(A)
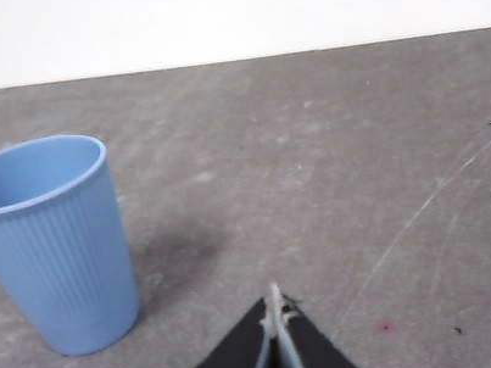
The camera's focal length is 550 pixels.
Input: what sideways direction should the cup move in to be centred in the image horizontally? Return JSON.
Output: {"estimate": "right"}
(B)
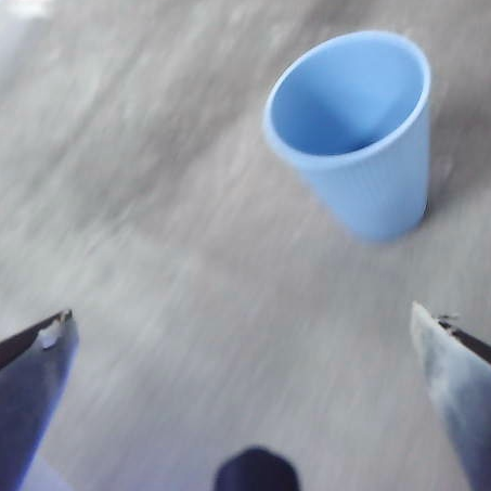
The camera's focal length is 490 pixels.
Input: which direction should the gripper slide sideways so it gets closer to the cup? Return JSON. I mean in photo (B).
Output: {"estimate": "right"}
